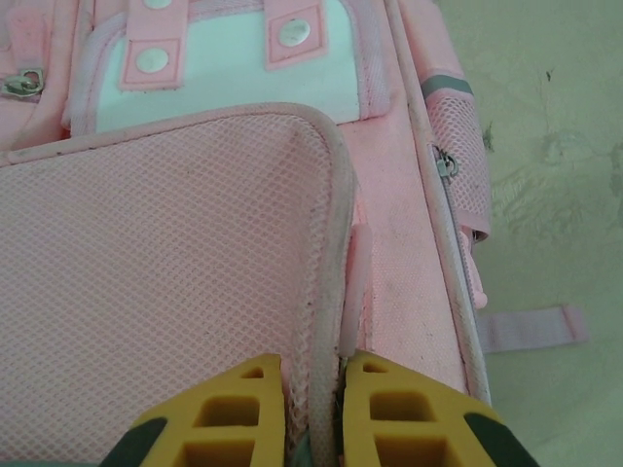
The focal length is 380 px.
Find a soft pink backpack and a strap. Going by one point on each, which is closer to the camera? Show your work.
Soft pink backpack: pixel (204, 235), depth ≈ 13.0 cm
Strap: pixel (157, 21), depth ≈ 18.5 cm
Depths: 13.0 < 18.5
Answer: soft pink backpack
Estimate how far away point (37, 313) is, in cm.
13.2
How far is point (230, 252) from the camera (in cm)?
12.6
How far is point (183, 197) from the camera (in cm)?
13.5
